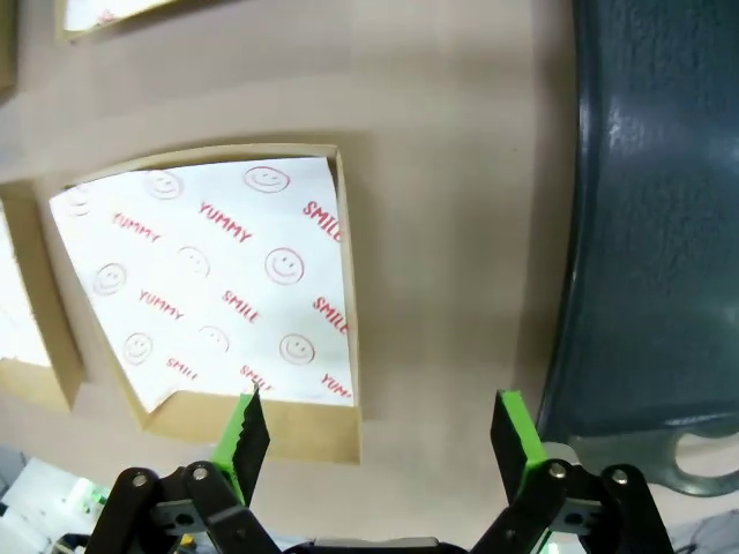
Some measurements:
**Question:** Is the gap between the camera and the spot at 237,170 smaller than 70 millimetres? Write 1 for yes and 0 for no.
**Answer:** 0

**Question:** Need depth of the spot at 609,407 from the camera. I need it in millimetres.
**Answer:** 187 millimetres

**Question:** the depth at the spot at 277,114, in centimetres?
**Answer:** 15.6 centimetres

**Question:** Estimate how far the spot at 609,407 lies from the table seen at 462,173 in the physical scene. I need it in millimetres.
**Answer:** 141 millimetres

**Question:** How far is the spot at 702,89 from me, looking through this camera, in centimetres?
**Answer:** 11.7 centimetres

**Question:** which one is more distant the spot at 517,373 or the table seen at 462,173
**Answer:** The spot at 517,373

